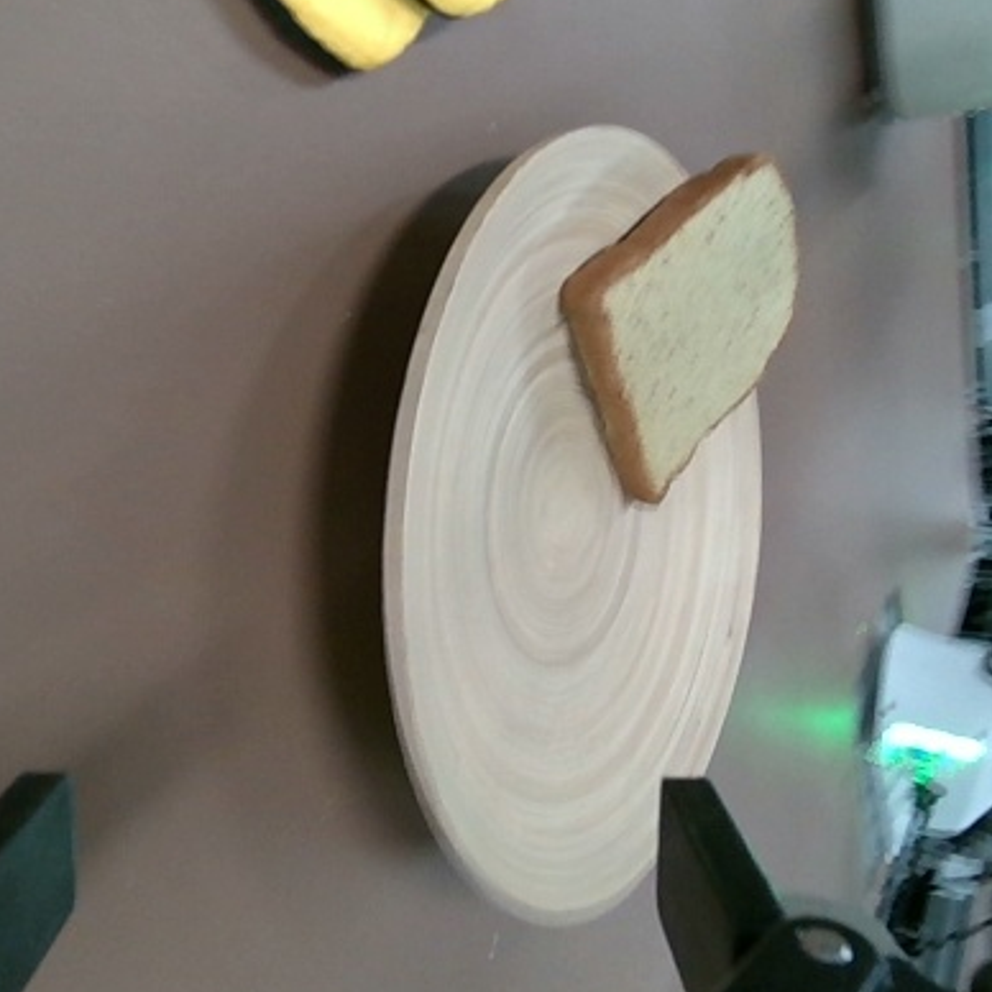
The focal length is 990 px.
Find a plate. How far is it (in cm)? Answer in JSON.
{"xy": [563, 614], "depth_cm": 39.1}
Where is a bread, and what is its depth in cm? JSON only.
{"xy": [676, 313], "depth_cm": 40.7}
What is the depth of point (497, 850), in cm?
33.4
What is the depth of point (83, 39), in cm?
23.2
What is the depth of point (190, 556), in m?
0.260
